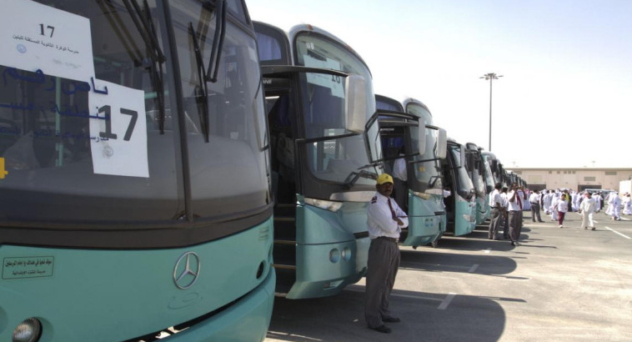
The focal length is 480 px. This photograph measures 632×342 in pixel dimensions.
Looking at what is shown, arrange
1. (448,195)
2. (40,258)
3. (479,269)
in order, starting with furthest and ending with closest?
(448,195) → (479,269) → (40,258)

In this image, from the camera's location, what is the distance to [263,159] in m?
3.67

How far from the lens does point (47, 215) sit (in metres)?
1.93

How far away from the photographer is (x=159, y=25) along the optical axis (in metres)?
2.63

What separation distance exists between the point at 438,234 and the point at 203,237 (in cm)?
913

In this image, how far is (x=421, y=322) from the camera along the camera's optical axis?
6.07 meters

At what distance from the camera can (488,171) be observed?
22342mm

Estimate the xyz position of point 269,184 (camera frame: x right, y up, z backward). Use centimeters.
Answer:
(-37, -11, -383)

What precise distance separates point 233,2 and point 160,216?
194 centimetres

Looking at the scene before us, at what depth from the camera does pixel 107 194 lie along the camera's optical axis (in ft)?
7.11

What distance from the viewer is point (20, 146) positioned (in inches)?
75.5

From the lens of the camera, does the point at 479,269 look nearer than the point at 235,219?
No

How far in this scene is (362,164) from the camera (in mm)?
5985

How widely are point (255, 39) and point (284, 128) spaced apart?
2.32 metres

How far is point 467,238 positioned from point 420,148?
11.4 meters

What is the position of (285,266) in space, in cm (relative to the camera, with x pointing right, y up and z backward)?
(-33, -104, -524)

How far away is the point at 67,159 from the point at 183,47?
1034mm

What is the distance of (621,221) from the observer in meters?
30.1

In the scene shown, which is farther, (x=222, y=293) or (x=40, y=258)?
(x=222, y=293)

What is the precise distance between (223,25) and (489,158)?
74.7 ft

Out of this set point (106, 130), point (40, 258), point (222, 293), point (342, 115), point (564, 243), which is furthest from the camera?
point (564, 243)

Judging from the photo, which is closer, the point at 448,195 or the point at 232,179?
the point at 232,179

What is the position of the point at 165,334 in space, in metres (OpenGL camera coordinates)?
(-0.88, -0.96, -2.81)
